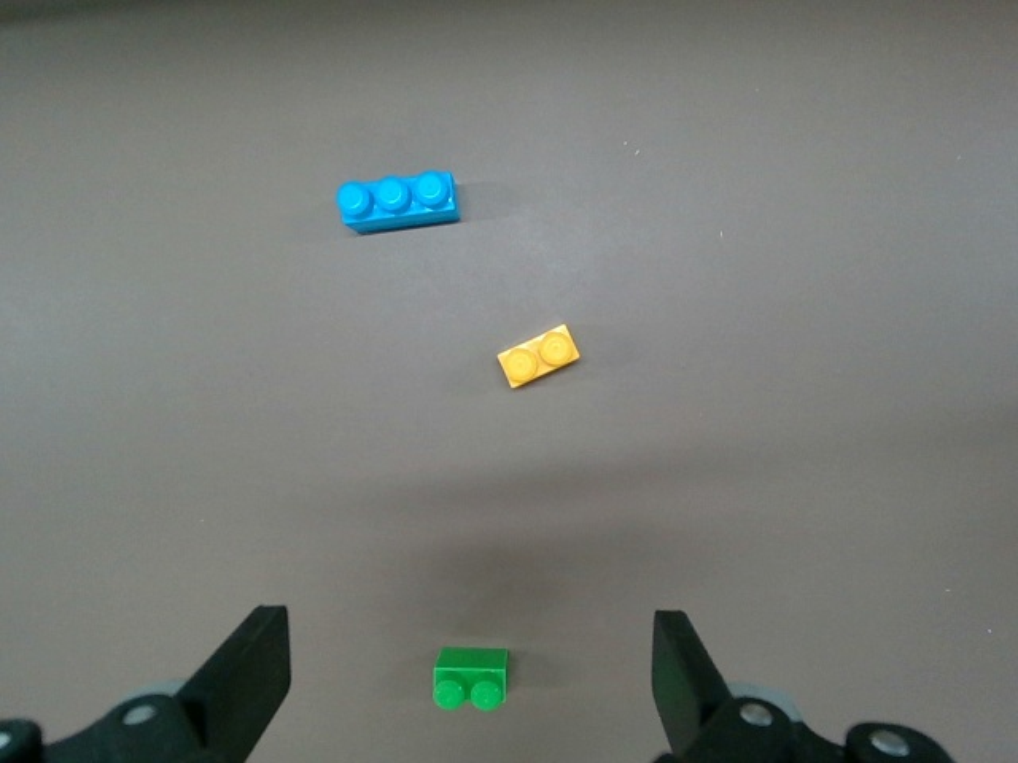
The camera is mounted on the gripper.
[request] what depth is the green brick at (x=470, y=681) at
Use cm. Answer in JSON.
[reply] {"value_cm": 52.1}
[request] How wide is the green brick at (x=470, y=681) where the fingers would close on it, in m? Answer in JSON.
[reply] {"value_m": 0.063}
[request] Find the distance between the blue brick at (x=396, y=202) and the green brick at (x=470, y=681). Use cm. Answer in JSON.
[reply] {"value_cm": 40.3}
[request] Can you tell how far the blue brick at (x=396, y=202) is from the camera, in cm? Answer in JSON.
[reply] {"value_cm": 49.4}
